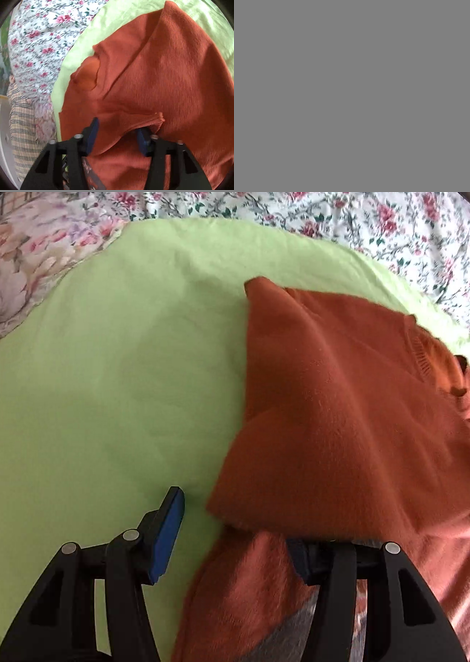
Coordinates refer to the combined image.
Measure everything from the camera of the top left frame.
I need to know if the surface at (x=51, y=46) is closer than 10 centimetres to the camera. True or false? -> false
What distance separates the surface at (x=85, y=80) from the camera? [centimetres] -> 22.1 centimetres
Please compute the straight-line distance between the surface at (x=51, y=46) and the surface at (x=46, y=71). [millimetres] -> 158 millimetres
